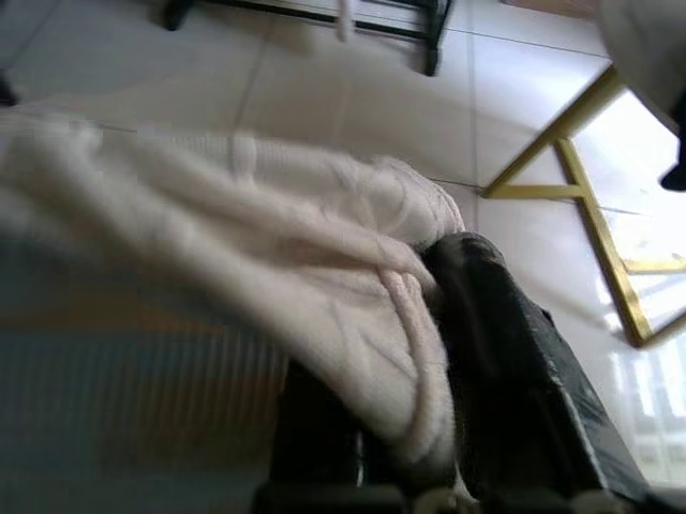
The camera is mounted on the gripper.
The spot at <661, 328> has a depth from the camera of 809 millimeters.
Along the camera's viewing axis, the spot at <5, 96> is 855 millimeters out.
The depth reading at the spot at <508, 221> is 896 millimeters.
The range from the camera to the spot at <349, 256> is 68 millimeters.
